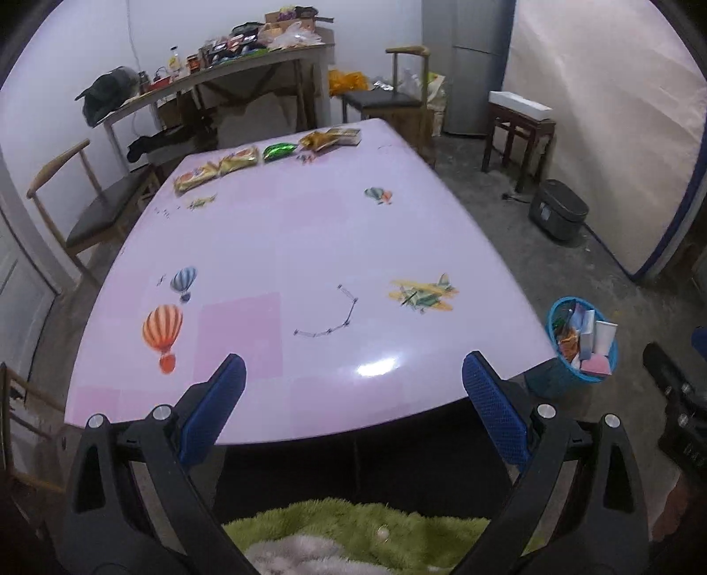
Of the two, the round blue plastic basket near (555, 376) and the spot at pixel (506, 306), which is closest to the camera?
=> spot at pixel (506, 306)
Can you see whether the spot at pixel (391, 412) or the spot at pixel (543, 163) is farther from the camera?
=> spot at pixel (543, 163)
Of the spot at pixel (250, 248) and the spot at pixel (358, 198), which is a longer way from the camera?
=> spot at pixel (358, 198)
distance from camera to the spot at pixel (508, 322) (millimeters)? Number only.
=> 240
Compute the norm of the vector from the round blue plastic basket near (555, 376) to the spot at pixel (543, 163). Measure in millimeters. Number only.
=> 1402
